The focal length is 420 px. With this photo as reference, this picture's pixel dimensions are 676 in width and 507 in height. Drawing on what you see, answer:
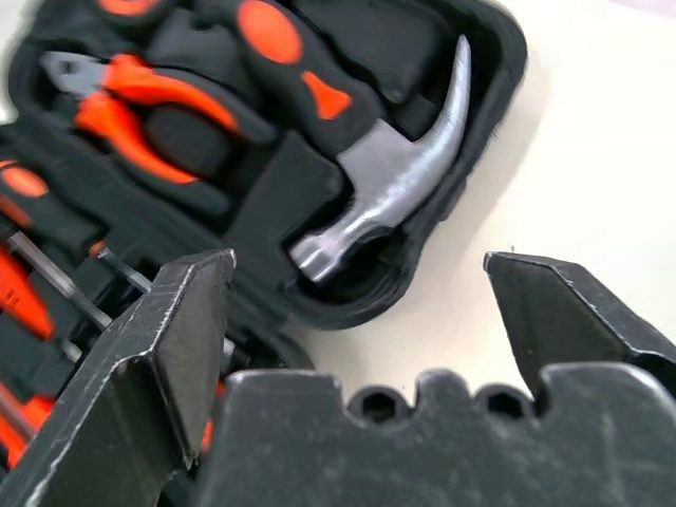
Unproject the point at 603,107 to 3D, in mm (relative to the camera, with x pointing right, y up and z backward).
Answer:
(110, 57, -168)

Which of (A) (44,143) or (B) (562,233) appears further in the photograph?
(A) (44,143)

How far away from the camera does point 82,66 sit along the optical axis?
213 millimetres

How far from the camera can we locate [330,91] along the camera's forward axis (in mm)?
168

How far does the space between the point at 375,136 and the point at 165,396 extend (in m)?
0.128

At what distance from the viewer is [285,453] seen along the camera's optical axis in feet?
0.143

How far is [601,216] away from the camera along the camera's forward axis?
161 millimetres

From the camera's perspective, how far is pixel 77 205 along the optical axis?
0.196m

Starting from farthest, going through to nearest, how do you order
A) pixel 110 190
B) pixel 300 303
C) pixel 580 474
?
pixel 110 190 → pixel 300 303 → pixel 580 474

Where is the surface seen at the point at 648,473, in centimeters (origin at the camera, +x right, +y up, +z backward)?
(3.2, -2.3, -4.2)

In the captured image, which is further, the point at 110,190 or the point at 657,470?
the point at 110,190

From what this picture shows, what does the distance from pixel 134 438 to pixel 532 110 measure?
0.183 m

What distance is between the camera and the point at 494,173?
0.574ft

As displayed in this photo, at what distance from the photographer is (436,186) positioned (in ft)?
0.512

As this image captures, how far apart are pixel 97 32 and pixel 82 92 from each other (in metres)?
0.036

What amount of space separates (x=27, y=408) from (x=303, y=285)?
139 mm

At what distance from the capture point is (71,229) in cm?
19.5

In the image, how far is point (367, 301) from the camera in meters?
0.151

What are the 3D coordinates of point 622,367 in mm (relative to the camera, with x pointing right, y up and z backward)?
(38, -15, -53)

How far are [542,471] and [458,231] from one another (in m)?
0.139

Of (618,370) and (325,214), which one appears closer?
(618,370)

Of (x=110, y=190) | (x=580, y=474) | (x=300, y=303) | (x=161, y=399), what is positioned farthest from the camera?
(x=110, y=190)

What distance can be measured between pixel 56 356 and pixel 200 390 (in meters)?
0.154
